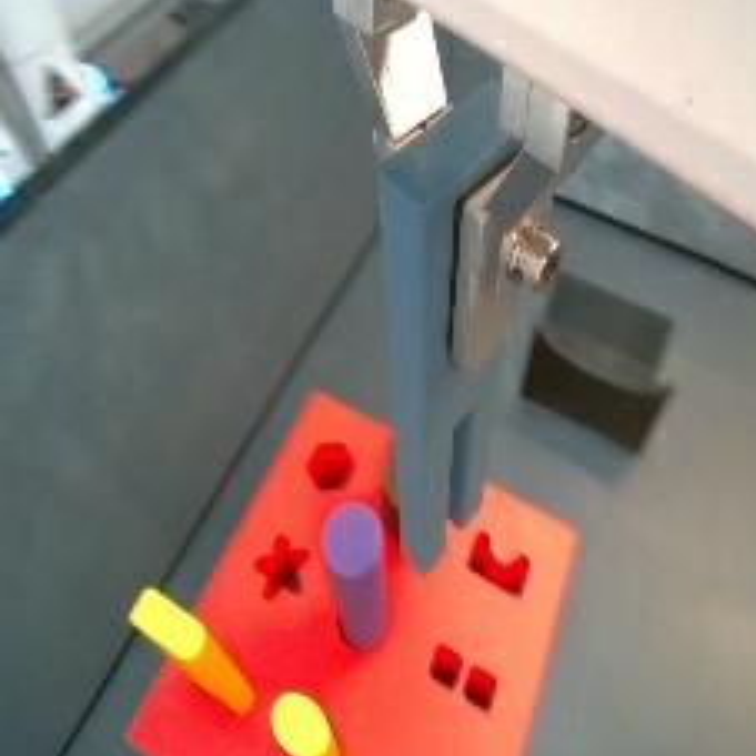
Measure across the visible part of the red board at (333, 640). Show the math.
Physical size ≈ 22.8 cm
Opposite edges: (215, 577), (523, 742)
Size in pixels = √((523 - 215)² + (742 - 577)²) = 349 px
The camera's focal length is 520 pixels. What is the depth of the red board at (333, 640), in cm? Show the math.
Depth = focal length · physical size / size in pixels = 520 · 22.8 / 349 = 34.0 cm
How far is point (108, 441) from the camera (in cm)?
39.6
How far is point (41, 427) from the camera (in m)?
0.36
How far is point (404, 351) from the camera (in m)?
0.15
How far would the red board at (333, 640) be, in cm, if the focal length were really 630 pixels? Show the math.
Depth = focal length · physical size / size in pixels = 630 · 22.8 / 349 = 41.2 cm
